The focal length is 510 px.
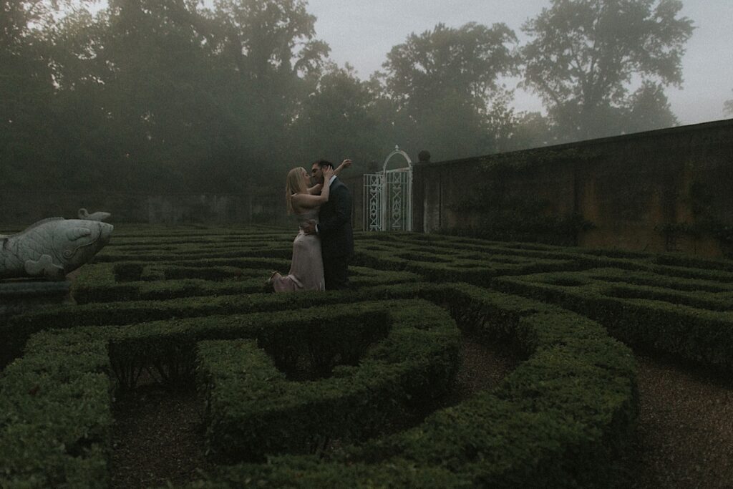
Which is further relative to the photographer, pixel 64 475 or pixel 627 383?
pixel 627 383

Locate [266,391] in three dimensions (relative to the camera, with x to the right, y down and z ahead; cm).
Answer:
(-53, 78, 270)

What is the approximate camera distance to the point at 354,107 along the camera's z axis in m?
31.1

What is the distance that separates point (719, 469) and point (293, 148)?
28.8 metres

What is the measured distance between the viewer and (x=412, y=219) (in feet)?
56.6

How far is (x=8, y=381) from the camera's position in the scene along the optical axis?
2863 mm

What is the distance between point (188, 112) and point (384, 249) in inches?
803

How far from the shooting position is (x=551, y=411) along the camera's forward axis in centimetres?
246

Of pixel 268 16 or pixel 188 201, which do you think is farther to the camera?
pixel 268 16

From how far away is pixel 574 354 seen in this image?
134 inches

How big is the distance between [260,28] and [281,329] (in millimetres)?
31674

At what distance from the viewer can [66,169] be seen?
79.1 feet

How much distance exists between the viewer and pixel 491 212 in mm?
14055

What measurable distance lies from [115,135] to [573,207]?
21.9m

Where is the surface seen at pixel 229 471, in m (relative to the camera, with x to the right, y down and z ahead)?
(-0.53, 0.88, 1.97)

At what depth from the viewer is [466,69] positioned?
4784 centimetres

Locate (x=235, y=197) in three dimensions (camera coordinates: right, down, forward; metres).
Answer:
(-6.65, -2.39, 25.77)

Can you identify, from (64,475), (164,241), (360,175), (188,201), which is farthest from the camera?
(188,201)

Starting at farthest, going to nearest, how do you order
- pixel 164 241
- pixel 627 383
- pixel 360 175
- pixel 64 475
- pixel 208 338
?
pixel 360 175, pixel 164 241, pixel 208 338, pixel 627 383, pixel 64 475

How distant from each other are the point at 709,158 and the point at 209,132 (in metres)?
23.6

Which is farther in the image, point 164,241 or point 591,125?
point 591,125

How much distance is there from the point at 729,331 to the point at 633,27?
50425mm

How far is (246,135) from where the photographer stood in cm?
2828
